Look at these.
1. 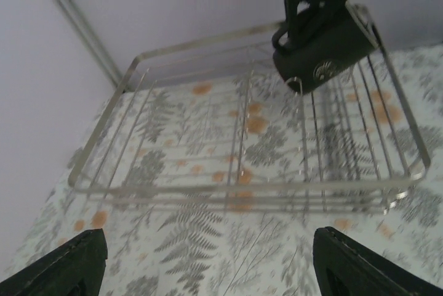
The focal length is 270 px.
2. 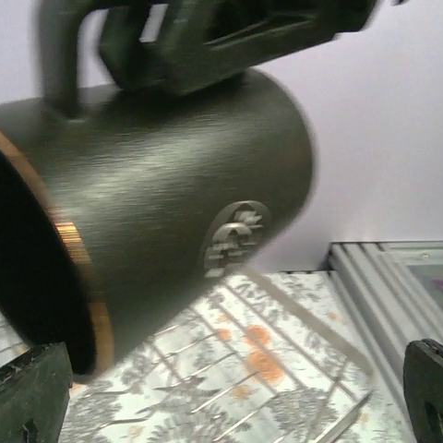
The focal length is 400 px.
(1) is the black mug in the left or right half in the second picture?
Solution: left
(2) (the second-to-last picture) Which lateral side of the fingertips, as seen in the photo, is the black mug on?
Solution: right
